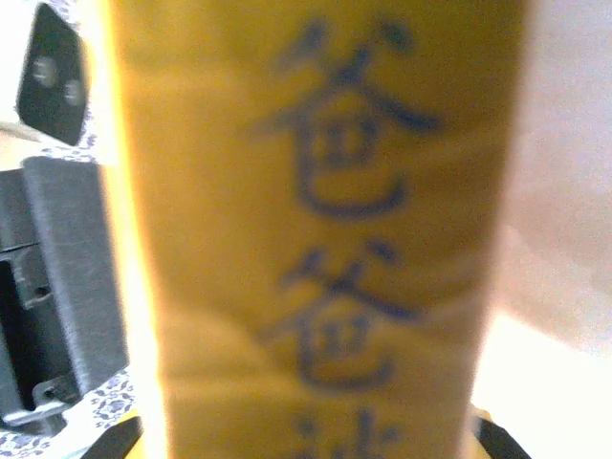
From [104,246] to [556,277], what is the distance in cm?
11.3

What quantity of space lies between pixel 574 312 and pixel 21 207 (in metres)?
0.138

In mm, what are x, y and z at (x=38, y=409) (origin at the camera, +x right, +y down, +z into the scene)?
(-69, 46, 96)

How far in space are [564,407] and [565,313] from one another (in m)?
0.025

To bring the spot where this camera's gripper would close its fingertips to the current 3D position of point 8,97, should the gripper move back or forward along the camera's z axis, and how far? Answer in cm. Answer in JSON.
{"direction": "forward", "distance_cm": 2.9}

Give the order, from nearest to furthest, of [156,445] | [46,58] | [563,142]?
[156,445] < [563,142] < [46,58]

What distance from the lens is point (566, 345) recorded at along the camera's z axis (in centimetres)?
9.2

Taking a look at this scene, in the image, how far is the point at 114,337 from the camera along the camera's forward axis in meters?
0.094

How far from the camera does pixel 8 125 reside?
126 mm

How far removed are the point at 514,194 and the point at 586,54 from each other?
34 millimetres

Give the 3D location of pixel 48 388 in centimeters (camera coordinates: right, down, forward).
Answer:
(-6.8, 4.1, 9.8)

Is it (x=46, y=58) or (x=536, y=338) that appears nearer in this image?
(x=536, y=338)

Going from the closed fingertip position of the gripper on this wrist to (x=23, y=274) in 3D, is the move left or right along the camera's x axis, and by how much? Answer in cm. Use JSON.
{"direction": "left", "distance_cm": 7.2}

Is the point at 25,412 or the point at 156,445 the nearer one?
the point at 156,445

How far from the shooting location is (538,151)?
0.090m

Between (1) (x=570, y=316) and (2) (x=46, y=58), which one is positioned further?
(2) (x=46, y=58)

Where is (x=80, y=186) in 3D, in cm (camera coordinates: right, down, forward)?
(-5.6, -1.2, 9.3)

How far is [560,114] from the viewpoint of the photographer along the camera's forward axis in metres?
0.085

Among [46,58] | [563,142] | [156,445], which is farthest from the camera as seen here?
[46,58]

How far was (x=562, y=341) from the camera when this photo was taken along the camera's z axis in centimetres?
9.2

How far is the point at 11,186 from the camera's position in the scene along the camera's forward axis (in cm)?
9.2

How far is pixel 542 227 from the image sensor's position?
9.2 centimetres

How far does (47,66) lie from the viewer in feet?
0.434

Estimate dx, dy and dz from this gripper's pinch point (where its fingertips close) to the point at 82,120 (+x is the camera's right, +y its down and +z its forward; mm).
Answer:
(-96, -84, 65)

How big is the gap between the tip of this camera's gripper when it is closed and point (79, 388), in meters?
0.059
